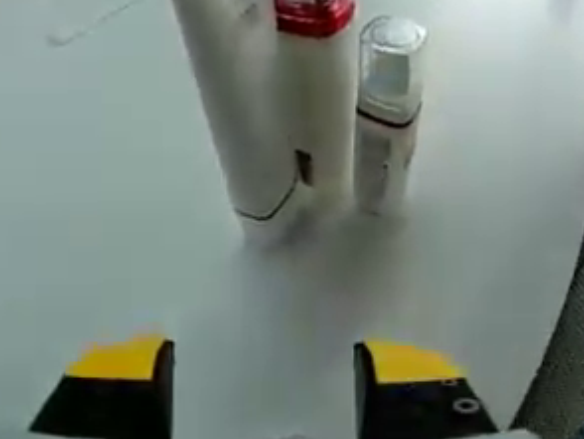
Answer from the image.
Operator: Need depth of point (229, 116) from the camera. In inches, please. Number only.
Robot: 6.6
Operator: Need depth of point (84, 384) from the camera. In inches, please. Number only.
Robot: 3.4
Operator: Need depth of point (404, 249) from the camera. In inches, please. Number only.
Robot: 9.6
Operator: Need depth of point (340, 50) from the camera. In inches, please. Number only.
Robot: 7.4
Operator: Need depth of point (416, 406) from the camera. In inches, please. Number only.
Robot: 3.4
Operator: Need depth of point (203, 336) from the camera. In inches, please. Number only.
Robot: 8.7
